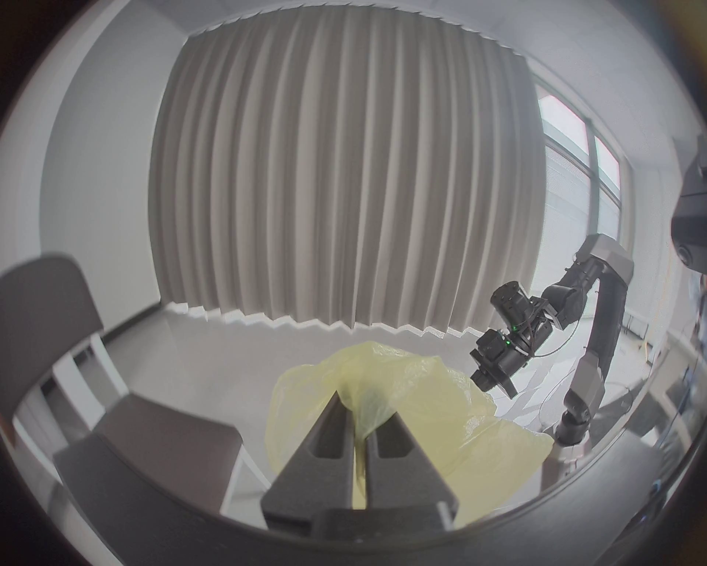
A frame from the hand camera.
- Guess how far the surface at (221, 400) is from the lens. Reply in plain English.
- Relative to the camera, the surface at (221, 400) sits at a depth of 0.73 m.
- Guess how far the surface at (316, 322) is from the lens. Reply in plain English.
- Relative to the camera, the surface at (316, 322) sits at a depth of 1.49 m.
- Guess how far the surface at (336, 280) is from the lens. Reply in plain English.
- Relative to the camera, the surface at (336, 280) sits at a depth of 1.37 m.
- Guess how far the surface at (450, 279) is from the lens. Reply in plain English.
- Relative to the camera, the surface at (450, 279) sits at a depth of 1.31 m.
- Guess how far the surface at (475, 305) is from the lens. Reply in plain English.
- Relative to the camera, the surface at (475, 305) sits at a depth of 1.39 m.
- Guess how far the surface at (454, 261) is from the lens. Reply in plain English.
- Relative to the camera, the surface at (454, 261) sits at a depth of 1.26 m.
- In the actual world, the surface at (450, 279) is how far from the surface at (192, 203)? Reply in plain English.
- As the crow flies, the surface at (450, 279) to the surface at (192, 203) is 2.02 m.
